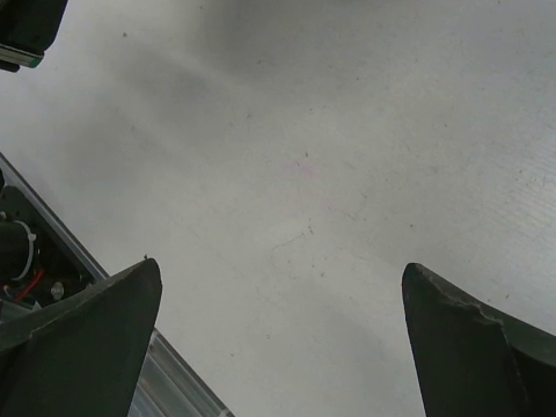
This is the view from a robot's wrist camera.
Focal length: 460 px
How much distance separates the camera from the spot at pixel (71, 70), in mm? 532 millimetres
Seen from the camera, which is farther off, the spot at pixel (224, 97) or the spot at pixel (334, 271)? the spot at pixel (224, 97)
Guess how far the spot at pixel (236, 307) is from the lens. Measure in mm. 360 millimetres
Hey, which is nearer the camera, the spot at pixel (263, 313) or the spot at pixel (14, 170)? the spot at pixel (263, 313)
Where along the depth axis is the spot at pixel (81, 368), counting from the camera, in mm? 98 millimetres
